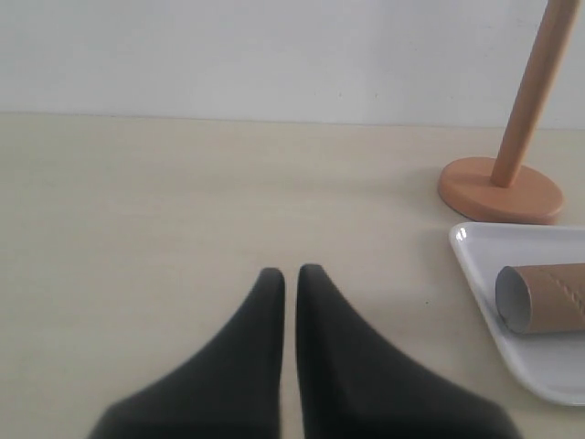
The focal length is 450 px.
Let me know the depth of the surface at x=15, y=83. Use m. Use a full sentence.

The estimated depth of the surface at x=15, y=83 from the camera is 0.650 m.

Let me know the depth of the tray located at x=539, y=365. Use m. Use a full sentence.

The estimated depth of the tray located at x=539, y=365 from the camera is 0.326 m.

Let me know the depth of the surface at x=369, y=64. Use m. Use a full sentence.

The estimated depth of the surface at x=369, y=64 from the camera is 0.638 m.

Let me know the depth of the surface at x=210, y=107. Use m. Use a full sentence.

The estimated depth of the surface at x=210, y=107 from the camera is 0.672 m.

Let me know the depth of the surface at x=222, y=21. Use m. Use a full sentence.

The estimated depth of the surface at x=222, y=21 from the camera is 0.604 m.

